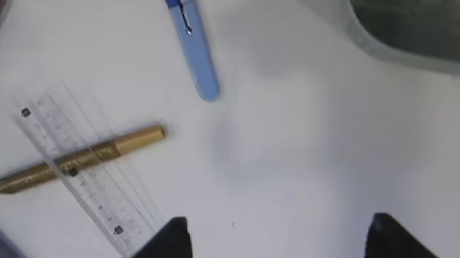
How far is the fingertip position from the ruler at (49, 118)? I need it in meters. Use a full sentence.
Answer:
Distance from the claw tips to the ruler at (49, 118) is estimated at 0.261m.
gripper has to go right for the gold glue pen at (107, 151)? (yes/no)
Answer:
no
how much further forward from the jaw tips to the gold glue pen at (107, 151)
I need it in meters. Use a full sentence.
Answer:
Looking down the gripper's axis, the fingertips are behind the gold glue pen at (107, 151) by 0.180m.
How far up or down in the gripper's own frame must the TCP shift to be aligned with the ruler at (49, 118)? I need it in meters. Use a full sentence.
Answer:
In the end effector's frame, the vertical correction needed to align with the ruler at (49, 118) is 0.048m down.
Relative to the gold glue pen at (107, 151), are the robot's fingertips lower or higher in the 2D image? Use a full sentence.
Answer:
The robot's fingertips are lower in the 2D image.
